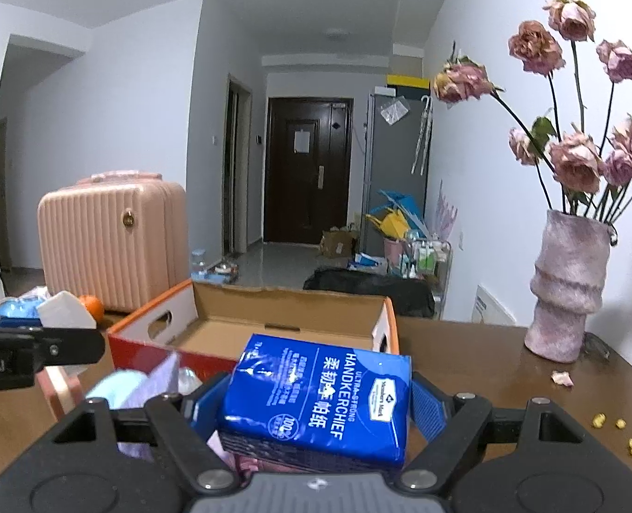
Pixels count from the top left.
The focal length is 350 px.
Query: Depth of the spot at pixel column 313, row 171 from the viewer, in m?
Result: 4.769
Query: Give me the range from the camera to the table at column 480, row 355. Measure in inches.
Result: 19.2
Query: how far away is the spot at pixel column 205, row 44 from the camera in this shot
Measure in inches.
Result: 102.0
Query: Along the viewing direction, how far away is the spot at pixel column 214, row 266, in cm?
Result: 325.6
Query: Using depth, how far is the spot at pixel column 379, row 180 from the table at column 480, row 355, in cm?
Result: 262.9
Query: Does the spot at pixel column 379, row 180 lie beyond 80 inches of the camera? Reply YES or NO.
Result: YES
